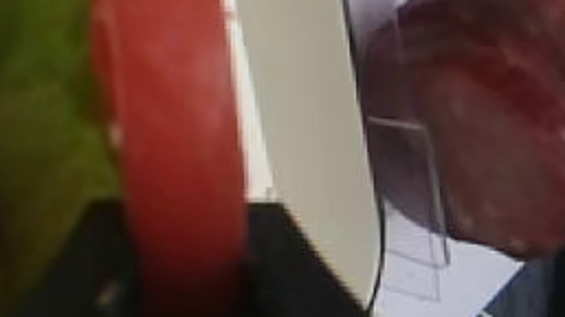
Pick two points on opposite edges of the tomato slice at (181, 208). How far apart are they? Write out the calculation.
Actual size: about 1.1 cm
Endpoints: (129, 212), (245, 205)
Apparent size = sqrt((245 - 129)^2 + (212 - 205)^2) = 116 px
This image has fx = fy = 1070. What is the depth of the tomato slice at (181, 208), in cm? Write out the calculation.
Depth = focal length * actual size / apparent size = 1070 * 1.1 / 116 = 10.1 cm
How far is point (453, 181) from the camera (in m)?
0.253
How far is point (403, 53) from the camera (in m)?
0.251
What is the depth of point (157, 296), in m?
0.106
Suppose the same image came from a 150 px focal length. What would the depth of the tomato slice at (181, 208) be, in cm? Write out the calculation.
Depth = focal length * actual size / apparent size = 150 * 1.1 / 116 = 1.4 cm
